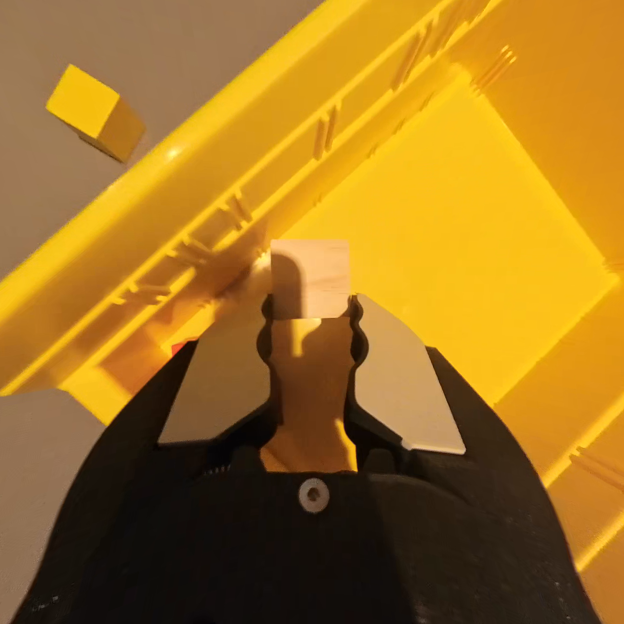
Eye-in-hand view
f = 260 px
The distance of the surface at [235, 144] from the small wooden cube at [310, 280] is about 7 cm.
The distance between the lens and the surface at [460, 249] is 18 cm.
Going straight from the bin wall at [170, 170] to the surface at [460, 249] covers 18 cm.
